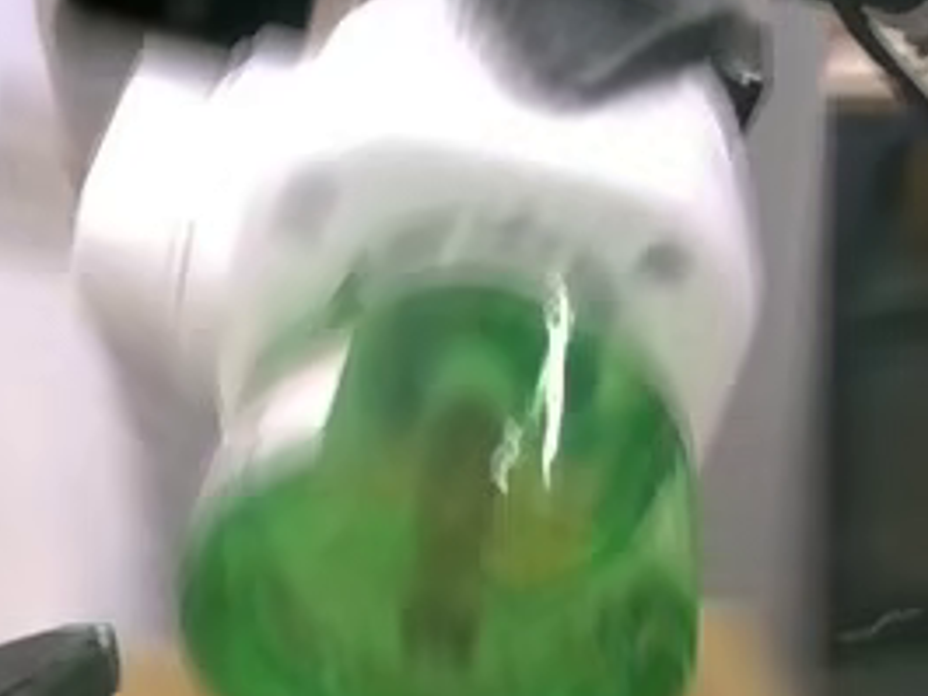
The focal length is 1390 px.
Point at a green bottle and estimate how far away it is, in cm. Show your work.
Pixel: (397, 655)
Edge pixels: (190, 538), (695, 538)
Apparent size = 695 - 190 = 505 px
True size ≈ 4.4 cm
Depth = focal length · true size / apparent size = 1390 · 4.4 / 505 = 12.1 cm
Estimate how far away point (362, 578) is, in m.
0.118
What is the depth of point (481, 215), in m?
0.129
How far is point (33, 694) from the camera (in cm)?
8.5
